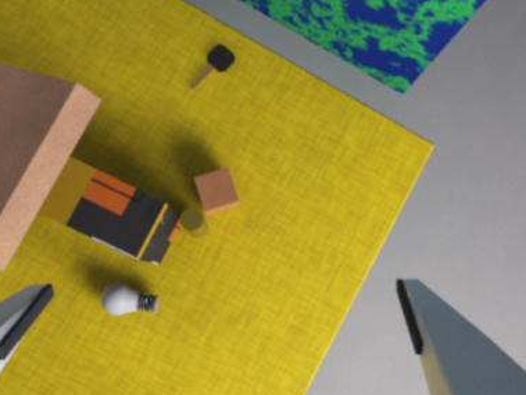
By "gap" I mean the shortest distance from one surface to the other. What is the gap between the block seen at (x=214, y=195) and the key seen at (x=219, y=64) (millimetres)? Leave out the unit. 89
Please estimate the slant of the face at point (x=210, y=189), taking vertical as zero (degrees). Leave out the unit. 90
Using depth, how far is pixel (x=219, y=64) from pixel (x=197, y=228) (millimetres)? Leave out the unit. 182
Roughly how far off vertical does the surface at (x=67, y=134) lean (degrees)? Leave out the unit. 38
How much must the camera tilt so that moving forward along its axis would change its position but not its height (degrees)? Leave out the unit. 81
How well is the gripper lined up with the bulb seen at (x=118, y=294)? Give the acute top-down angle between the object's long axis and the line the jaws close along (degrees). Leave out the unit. 8
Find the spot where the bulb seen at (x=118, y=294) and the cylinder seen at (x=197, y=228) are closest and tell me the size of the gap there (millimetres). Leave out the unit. 60
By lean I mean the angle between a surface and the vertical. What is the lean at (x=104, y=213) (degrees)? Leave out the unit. 90
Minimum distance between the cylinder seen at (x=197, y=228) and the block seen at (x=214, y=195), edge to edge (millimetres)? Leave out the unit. 5
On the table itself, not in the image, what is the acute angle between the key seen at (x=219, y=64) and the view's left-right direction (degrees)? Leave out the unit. 47
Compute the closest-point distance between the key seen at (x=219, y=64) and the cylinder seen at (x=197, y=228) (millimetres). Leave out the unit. 126
